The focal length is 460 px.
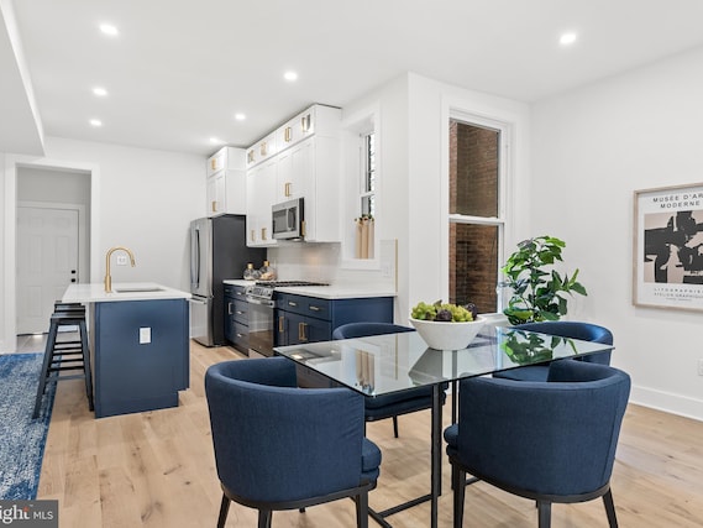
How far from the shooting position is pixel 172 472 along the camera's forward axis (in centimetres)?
252

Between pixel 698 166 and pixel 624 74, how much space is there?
99 centimetres

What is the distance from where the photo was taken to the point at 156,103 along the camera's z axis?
185 inches

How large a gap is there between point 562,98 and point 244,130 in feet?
11.7

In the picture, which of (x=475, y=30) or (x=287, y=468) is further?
(x=475, y=30)

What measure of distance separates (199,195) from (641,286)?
5827 mm

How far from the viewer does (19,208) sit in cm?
690

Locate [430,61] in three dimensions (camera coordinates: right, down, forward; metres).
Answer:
(0.62, -1.59, 3.58)

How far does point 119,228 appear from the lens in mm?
6443

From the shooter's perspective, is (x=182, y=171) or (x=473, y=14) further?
(x=182, y=171)

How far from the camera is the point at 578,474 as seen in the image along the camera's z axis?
1.47 m

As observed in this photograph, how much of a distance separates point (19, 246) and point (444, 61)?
6677 millimetres

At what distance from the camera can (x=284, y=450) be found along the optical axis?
4.62ft

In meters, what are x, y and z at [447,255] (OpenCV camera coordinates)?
(0.85, -0.08, 4.01)

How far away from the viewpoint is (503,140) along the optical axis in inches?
176

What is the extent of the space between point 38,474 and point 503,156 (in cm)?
432

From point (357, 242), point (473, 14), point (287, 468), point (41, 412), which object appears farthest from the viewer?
point (357, 242)

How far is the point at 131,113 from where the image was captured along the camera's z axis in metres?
5.04

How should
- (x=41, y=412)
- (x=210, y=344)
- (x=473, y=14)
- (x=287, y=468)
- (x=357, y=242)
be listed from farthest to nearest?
(x=210, y=344), (x=357, y=242), (x=41, y=412), (x=473, y=14), (x=287, y=468)

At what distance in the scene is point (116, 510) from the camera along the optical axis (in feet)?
7.02

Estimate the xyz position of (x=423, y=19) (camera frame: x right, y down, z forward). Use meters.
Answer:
(0.47, -1.59, 2.97)

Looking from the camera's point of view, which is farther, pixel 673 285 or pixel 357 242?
pixel 357 242

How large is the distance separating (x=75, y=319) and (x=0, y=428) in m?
0.88
